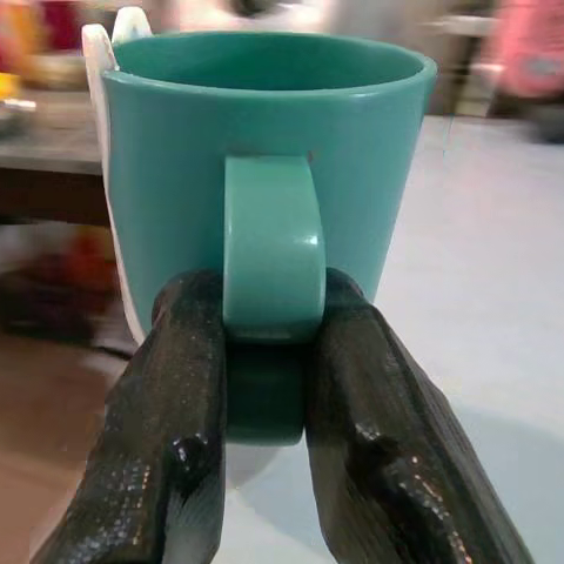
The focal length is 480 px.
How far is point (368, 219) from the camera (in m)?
0.106
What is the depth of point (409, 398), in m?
0.060
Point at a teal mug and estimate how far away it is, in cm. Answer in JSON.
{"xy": [257, 149], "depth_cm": 8.5}
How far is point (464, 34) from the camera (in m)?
0.787
